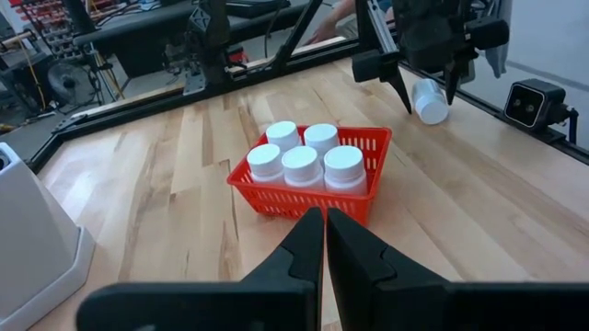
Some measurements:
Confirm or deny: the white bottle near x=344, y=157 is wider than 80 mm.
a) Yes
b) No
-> b
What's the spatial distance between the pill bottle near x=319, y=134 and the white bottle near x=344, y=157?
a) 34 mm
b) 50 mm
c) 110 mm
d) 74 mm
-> b
